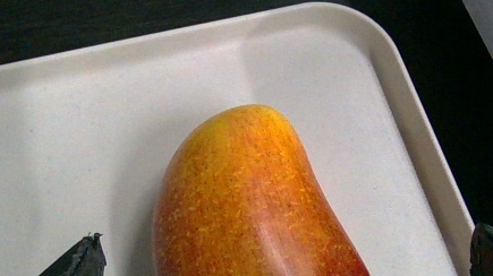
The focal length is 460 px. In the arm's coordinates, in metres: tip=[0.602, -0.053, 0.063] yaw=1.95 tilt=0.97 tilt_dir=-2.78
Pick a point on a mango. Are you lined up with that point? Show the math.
Mango: pixel (266, 275)
Where the gripper would land if lowered straight down: (278, 256)
Offset right in the image ≈ -0.004 m
Offset up in the image ≈ -0.005 m
Image right, in the arm's axes = (cos(yaw), sin(yaw)) = (cos(1.95), sin(1.95)) = (-0.370, 0.929)
Image up, in the arm's axes = (-sin(yaw), cos(yaw)) = (-0.929, -0.370)
Move = offset right × image right + offset up × image up = -0.004 × (-0.370, 0.929) + (-0.005) × (-0.929, -0.370) = (0.006, -0.002) m
Goal = tip + move = (0.602, -0.053) + (0.006, -0.002) = (0.608, -0.055) m
Distance to move = √(0.006² + (-0.002)²) = 0.006 m
Lined up (within 0.02 m)? 0.006 < 0.02, so yes
